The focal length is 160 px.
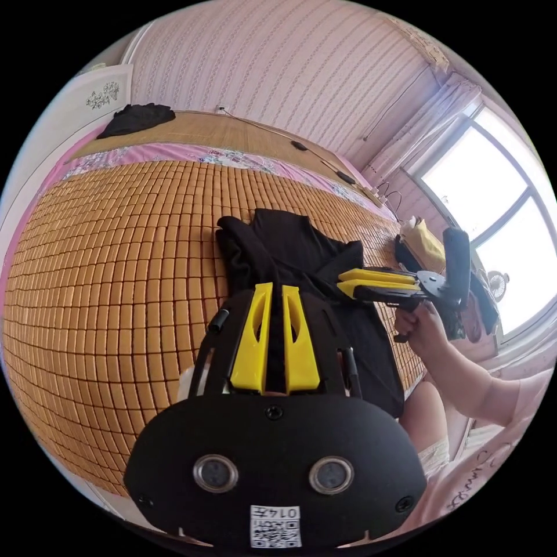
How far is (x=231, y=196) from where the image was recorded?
0.427 m

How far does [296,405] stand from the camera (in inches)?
1.88

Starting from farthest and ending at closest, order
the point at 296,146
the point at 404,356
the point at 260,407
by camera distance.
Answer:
the point at 296,146 → the point at 404,356 → the point at 260,407

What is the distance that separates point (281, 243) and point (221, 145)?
2.088ft

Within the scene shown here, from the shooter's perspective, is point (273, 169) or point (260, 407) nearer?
point (260, 407)

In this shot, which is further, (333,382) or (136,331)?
(136,331)

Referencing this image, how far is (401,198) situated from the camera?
1441mm

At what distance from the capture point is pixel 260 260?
0.307 meters

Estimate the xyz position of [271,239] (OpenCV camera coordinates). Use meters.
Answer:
(-0.021, -0.112, 0.404)

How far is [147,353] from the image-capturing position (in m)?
0.193

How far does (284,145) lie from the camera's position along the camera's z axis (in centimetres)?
88.4

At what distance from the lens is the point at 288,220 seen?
1.506ft

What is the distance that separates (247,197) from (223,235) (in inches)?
8.24

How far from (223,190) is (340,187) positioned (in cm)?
74.4

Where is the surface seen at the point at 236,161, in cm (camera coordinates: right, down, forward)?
(-17.8, -50.2, 54.3)

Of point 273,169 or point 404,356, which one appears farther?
point 273,169

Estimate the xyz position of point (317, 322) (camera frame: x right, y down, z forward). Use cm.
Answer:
(2.1, 2.1, 8.8)

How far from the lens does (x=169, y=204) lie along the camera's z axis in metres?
0.326

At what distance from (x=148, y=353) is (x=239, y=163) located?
0.697 meters

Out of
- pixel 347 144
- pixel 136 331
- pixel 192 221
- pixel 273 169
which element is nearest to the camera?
pixel 136 331

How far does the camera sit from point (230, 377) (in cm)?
6.2

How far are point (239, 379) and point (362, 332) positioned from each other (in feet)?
1.353

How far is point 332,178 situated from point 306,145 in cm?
61.5
